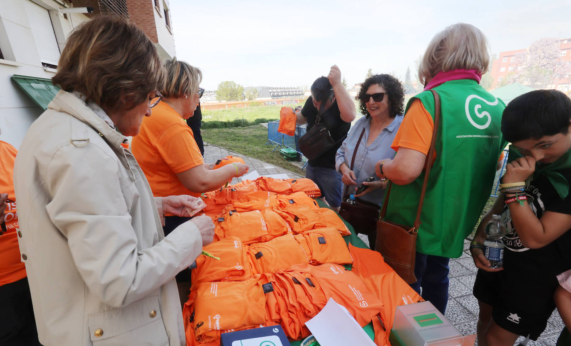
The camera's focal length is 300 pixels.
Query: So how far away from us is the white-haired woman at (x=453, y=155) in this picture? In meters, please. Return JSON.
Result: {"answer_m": 1.118}
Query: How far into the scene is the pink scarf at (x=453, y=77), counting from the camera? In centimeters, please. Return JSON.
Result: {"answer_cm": 114.1}
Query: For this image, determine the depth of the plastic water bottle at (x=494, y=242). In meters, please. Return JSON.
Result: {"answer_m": 1.143}
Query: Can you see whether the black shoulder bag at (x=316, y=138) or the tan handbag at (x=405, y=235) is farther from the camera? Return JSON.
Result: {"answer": "black shoulder bag"}
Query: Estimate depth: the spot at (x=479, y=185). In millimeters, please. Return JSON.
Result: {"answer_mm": 1185}
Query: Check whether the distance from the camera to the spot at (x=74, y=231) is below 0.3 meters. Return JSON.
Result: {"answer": false}
